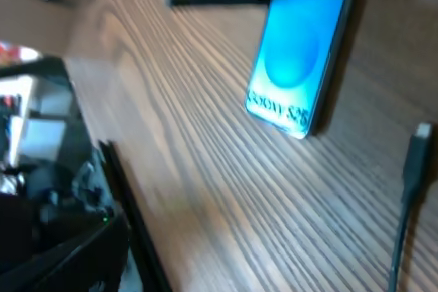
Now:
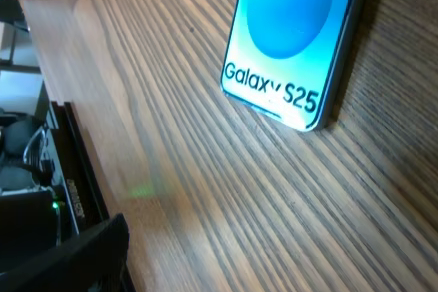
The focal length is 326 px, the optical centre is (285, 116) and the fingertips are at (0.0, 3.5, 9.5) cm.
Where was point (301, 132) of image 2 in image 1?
[298, 139]
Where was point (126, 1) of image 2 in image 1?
[164, 60]
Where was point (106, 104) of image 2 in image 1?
[145, 138]
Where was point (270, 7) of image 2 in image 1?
[281, 54]
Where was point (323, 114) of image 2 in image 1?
[311, 127]
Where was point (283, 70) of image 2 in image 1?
[287, 97]
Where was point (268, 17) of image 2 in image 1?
[279, 61]
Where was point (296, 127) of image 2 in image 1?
[295, 136]
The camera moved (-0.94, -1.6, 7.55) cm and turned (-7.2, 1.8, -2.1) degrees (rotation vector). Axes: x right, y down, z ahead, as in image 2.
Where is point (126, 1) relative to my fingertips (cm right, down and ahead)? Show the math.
Same point in image 1: (164, 60)
Lens distortion: small
With the camera's turn undone = (164, 60) rotated by (7.2, -1.8, 2.1) degrees = (151, 11)
Shift in x = 151 - 126 = 25 px
Pixels from centre = 151 - 285 = -134 px
Depth = (focal length * move right - pixels from centre * move ahead) / shift = (326 * (-0.94) - (-134) * 7.55) / 25 = (-306.44 - (-1011.7)) / 25 = 705.26 / 25 = 28.2 cm
Right of the camera ~ -13.9 cm
Down from the camera ~ -10.0 cm
Offset = (right, down, depth) - fingertips = (-13.9, -10.0, 28.2) - (0.0, 3.5, 9.5) = (-13.9, -13.5, 18.7) cm
Between the fingers? no
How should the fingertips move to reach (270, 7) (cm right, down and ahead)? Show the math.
Same point in image 1: (281, 54)
Lens distortion: too large to triangulate
Depth ~ 14.4 cm
Right of the camera = (x - centre x) * depth / focal length = (270 - 285) * 14.4 / 326 = -0.7 cm
Down from the camera = (y - centre y) * depth / focal length = (7 - 116) * 14.4 / 326 = -4.8 cm
Offset = (right, down, depth) - fingertips = (-0.7, -4.8, 14.4) - (0.0, 3.5, 9.5) = (-0.7, -8.3, 4.9) cm
Between the fingers? no
